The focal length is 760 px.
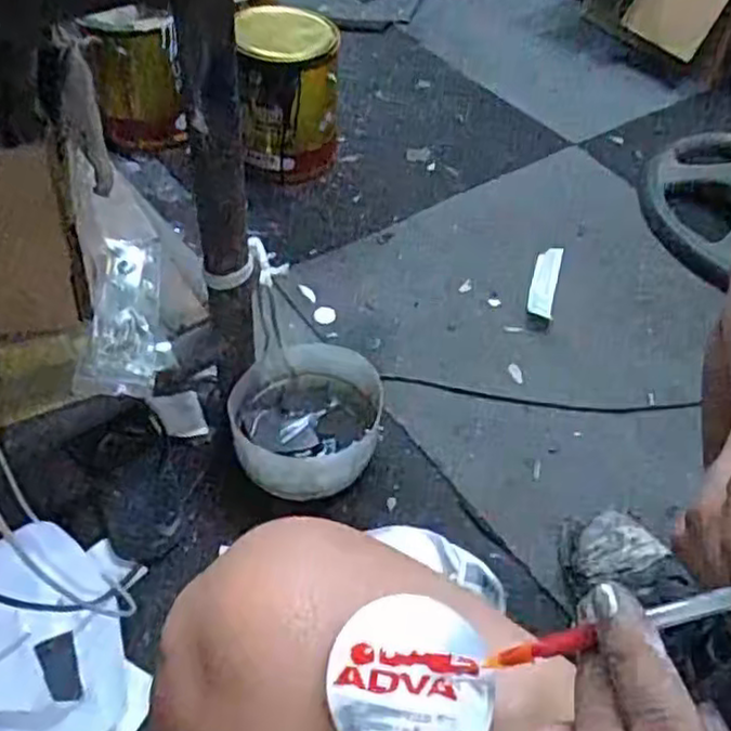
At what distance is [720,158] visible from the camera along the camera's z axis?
1225mm

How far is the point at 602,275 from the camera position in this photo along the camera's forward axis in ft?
3.61

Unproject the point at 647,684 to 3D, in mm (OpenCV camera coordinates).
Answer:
(83, 94, 227)

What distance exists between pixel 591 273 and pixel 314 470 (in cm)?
56.4

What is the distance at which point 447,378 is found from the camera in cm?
92.8

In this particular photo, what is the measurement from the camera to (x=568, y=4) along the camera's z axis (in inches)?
69.70

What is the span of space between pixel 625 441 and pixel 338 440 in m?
0.34

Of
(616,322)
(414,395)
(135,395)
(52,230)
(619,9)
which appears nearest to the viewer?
(52,230)

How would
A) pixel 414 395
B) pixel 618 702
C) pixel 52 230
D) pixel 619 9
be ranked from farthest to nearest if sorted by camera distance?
1. pixel 619 9
2. pixel 414 395
3. pixel 52 230
4. pixel 618 702

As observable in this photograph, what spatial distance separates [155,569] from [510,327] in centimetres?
53.2

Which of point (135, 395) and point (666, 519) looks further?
point (666, 519)

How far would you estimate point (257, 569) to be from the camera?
29.6cm

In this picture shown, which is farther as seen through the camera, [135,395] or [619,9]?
[619,9]

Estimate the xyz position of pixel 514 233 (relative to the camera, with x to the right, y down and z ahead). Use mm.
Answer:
(225, -199, 1118)

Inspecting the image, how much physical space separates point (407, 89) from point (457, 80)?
0.09 metres

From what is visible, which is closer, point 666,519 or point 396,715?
point 396,715

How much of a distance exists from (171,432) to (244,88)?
1.547ft

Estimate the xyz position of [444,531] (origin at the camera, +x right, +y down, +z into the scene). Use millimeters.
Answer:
(82, 169, 791)

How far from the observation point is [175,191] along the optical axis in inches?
44.01

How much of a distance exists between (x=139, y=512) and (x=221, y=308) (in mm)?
218

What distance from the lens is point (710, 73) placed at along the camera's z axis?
147.5 centimetres

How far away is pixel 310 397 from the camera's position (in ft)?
2.79

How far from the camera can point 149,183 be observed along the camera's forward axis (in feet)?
3.64
